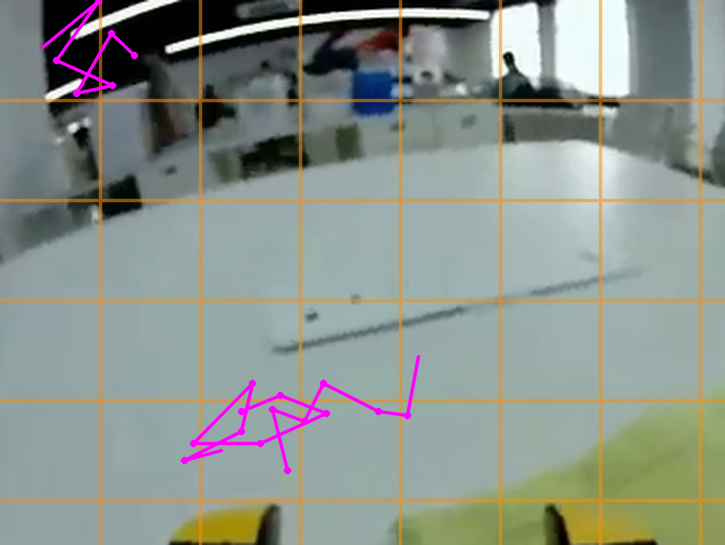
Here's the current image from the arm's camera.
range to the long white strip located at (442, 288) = 11.5 inches
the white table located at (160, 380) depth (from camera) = 9.4 inches
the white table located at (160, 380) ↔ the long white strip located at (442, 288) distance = 8.0 inches
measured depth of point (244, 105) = 75.5 inches
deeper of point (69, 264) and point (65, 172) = point (65, 172)
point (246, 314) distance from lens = 11.8 inches
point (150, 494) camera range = 6.2 inches
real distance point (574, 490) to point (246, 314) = 9.6 inches
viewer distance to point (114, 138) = 70.4 inches
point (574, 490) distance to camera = 5.1 inches
